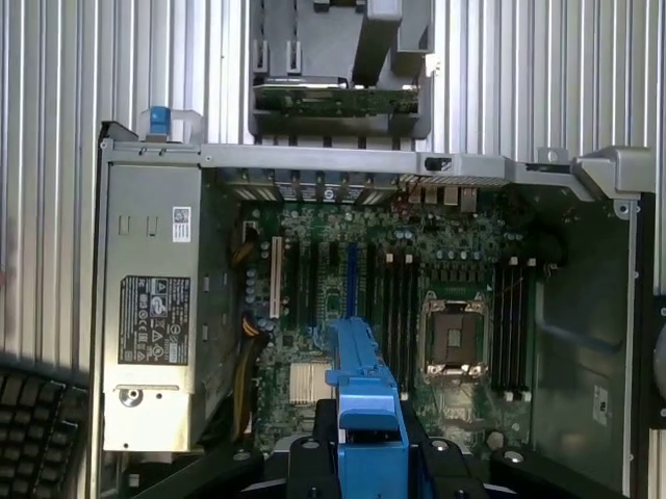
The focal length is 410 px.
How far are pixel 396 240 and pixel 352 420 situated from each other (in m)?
0.34

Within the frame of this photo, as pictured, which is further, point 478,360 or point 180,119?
point 478,360

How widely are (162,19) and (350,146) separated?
0.839 feet

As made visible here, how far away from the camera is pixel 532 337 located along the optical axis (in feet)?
1.50

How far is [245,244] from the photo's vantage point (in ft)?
1.24

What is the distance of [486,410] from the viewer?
18.00 inches

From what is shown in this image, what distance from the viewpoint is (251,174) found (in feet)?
1.08

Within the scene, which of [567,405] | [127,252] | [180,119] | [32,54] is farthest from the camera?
[32,54]

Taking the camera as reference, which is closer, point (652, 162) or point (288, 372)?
point (652, 162)

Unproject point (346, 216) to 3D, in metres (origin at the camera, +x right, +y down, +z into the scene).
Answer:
(0.015, -0.041, 0.450)

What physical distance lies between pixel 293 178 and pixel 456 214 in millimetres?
208

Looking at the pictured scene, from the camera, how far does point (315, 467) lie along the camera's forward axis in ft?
0.32

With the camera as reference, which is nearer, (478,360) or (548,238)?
(548,238)

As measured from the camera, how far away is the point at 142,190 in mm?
295

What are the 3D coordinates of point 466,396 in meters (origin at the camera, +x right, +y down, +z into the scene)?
(0.150, 0.159, 0.456)

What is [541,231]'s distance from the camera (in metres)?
0.44

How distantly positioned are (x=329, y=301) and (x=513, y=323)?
208 millimetres

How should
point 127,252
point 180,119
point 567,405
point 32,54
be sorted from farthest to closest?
point 32,54
point 567,405
point 180,119
point 127,252

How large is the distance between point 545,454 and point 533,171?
31.5cm

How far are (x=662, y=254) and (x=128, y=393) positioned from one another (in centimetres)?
58.2

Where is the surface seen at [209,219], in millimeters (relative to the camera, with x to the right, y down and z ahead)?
(-97, -27, 323)

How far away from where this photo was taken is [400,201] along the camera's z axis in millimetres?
450

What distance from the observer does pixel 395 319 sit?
452 mm
